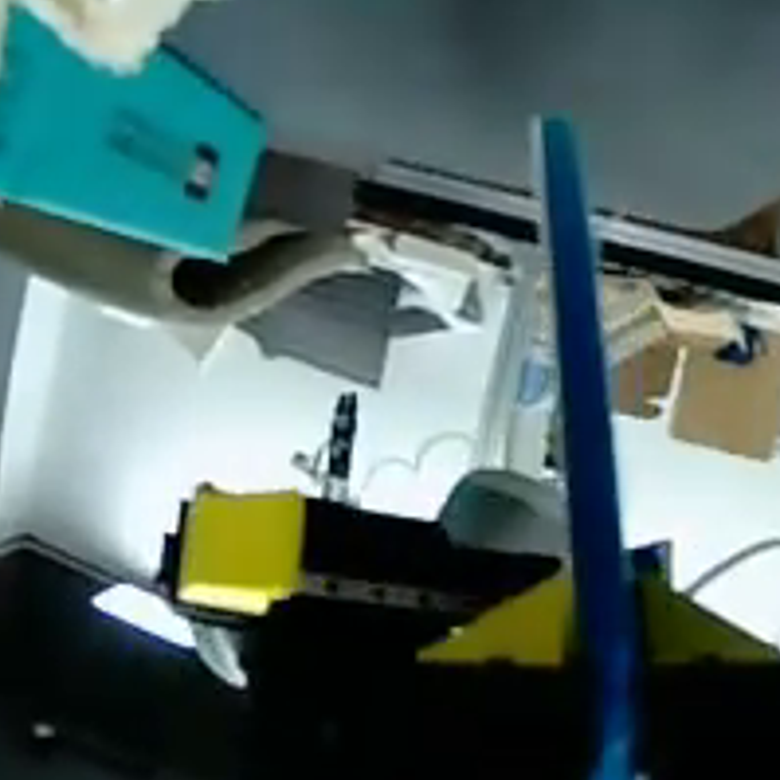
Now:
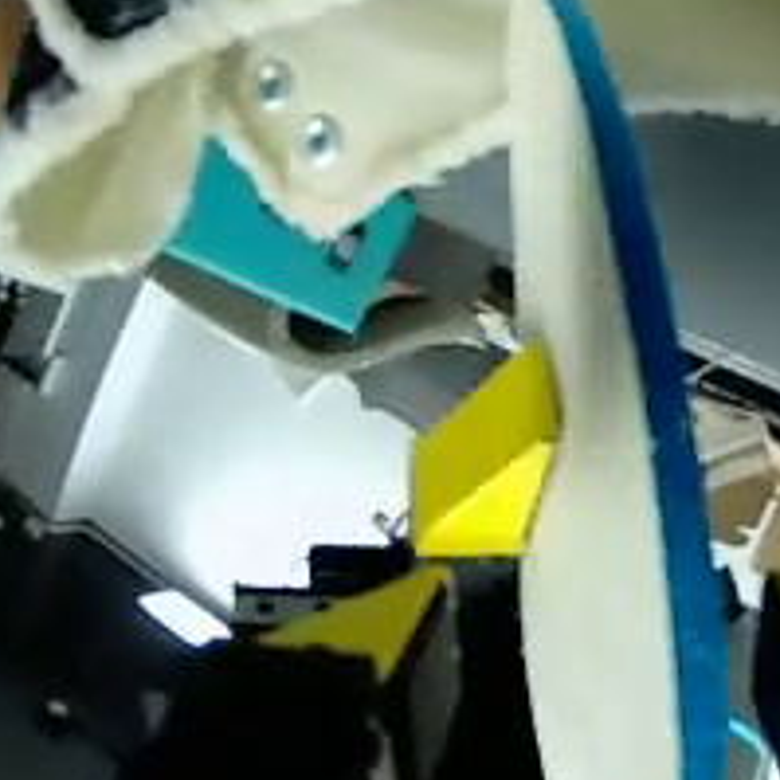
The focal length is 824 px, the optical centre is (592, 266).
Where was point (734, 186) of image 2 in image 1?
[545, 4]
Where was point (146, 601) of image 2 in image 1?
[100, 600]
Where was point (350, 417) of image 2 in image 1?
[257, 370]
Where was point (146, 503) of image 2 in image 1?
[80, 504]
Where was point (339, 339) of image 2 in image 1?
[219, 280]
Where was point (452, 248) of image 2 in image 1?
[312, 176]
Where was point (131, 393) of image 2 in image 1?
[41, 397]
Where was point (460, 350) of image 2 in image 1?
[345, 279]
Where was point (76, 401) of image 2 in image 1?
out of view
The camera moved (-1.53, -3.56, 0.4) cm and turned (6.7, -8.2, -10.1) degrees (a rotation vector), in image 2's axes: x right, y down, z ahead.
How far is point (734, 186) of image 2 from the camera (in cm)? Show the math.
In image 1: (545, 4)
Lens distortion: too large to triangulate
Depth by eye ≈ 34.6 cm
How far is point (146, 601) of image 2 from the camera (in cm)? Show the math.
In image 1: (100, 600)
Lens distortion: too large to triangulate
Depth by eye ≈ 357.7 cm
